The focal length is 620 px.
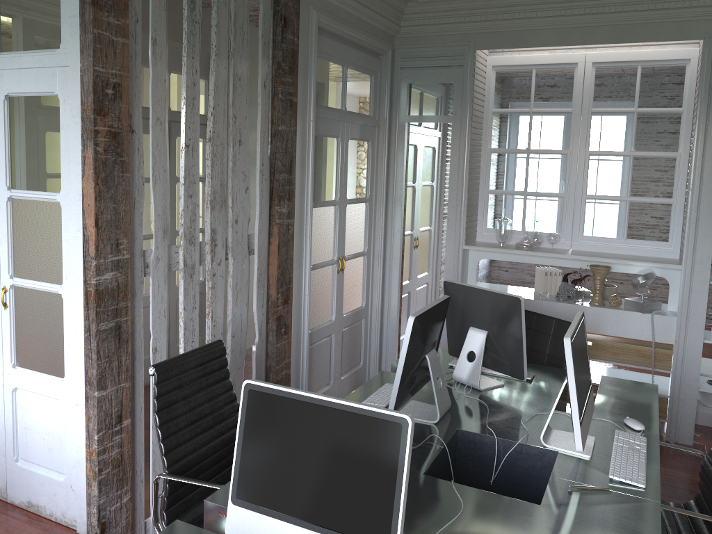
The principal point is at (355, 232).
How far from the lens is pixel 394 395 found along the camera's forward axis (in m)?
2.46

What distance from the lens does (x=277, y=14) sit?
339 cm

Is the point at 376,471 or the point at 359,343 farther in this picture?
the point at 359,343

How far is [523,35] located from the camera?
172 inches

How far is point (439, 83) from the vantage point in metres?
4.72

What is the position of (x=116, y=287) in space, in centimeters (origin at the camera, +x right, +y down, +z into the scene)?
(-96, 22, 246)

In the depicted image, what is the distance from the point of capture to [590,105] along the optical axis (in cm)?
455

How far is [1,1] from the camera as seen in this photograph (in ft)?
9.48

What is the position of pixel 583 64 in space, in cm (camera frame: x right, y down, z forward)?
(167, -124, 453)

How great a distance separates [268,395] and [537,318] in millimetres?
2590

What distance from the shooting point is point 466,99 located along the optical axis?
458 centimetres

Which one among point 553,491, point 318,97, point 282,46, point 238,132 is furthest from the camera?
point 318,97

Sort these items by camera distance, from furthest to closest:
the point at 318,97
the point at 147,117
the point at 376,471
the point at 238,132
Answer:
1. the point at 147,117
2. the point at 318,97
3. the point at 238,132
4. the point at 376,471

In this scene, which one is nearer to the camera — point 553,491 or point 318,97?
point 553,491

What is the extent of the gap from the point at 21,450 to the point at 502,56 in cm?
410

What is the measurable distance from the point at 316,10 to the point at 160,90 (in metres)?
1.38

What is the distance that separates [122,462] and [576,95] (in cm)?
383

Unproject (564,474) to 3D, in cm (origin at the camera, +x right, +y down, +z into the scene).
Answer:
(74, 86, 218)

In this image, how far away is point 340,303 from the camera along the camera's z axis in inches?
174

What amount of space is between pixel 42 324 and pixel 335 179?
2027mm

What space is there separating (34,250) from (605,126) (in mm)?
3825

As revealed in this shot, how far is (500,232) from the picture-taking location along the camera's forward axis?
4.69 m

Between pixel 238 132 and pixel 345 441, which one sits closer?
pixel 345 441
